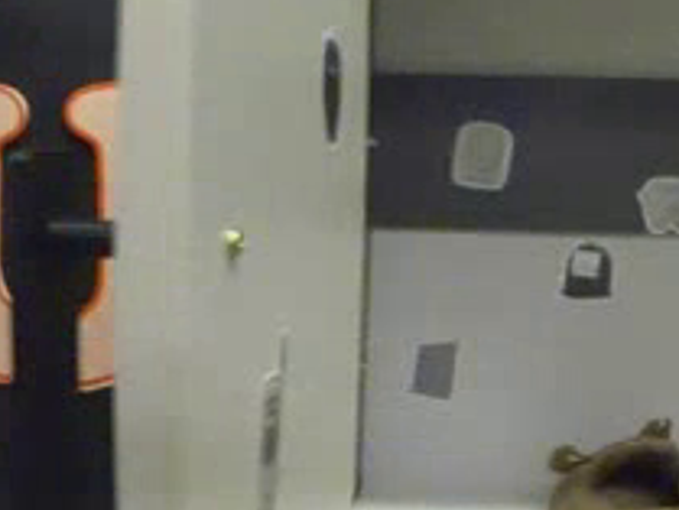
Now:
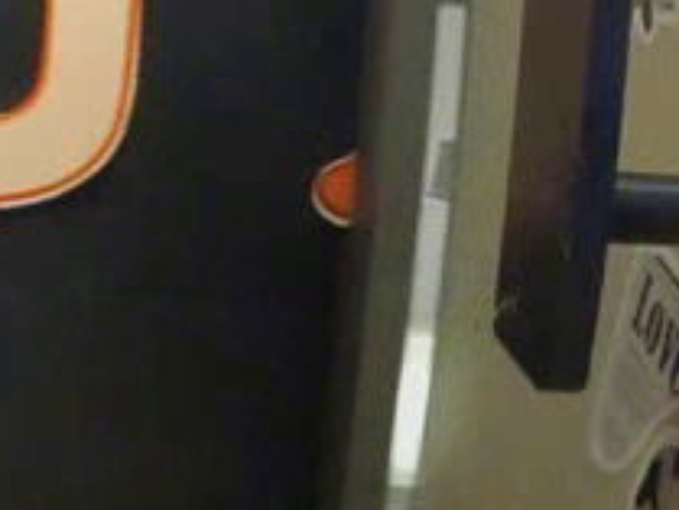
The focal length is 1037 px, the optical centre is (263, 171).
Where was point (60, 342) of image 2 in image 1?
hidden
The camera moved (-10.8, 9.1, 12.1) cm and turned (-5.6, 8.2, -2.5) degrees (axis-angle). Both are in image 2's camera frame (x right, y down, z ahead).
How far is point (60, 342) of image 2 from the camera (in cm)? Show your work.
Match in image 1: hidden, so can't triangulate
Depth by eye ≈ 80.3 cm
